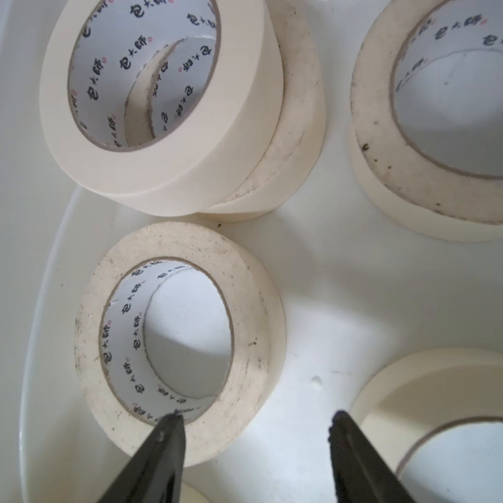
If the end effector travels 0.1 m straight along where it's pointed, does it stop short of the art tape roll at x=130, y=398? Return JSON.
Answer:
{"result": false}
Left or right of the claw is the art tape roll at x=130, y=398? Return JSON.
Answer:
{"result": "left"}
